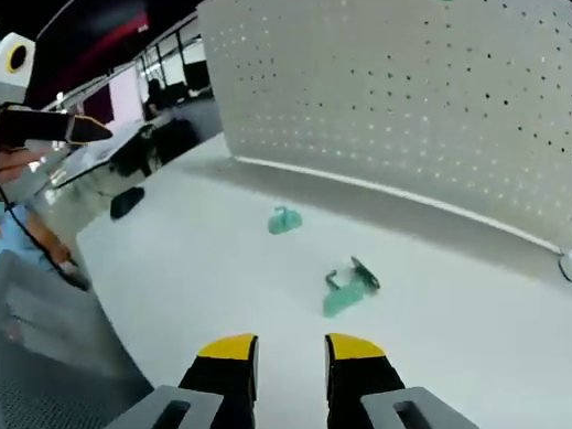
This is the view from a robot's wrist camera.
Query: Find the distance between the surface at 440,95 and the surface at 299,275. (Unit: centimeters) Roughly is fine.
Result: 27
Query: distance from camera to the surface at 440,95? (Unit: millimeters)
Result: 210
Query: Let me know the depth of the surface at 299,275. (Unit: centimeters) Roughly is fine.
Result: 24
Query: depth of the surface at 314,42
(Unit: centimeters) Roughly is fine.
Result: 26
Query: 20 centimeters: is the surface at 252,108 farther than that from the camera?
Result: yep
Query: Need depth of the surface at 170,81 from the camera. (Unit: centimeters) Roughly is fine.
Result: 439
